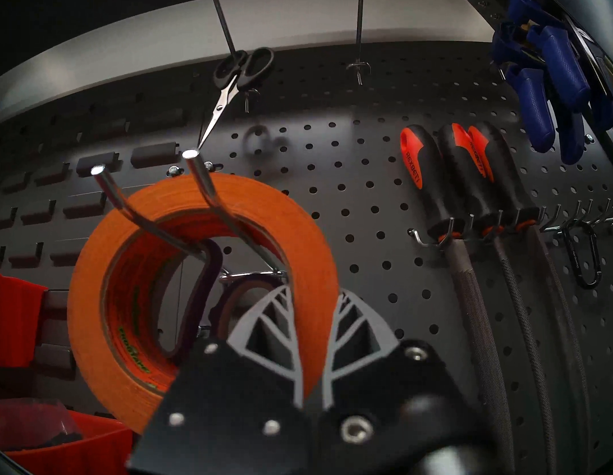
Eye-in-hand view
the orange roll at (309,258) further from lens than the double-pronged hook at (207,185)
yes

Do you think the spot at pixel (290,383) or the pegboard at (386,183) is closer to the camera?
the spot at pixel (290,383)

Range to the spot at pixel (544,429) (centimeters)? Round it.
about 14 centimeters

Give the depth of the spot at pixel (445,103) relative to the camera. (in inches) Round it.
about 11 inches

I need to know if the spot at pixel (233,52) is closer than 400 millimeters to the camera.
yes

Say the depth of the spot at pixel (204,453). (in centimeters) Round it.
about 5 centimeters

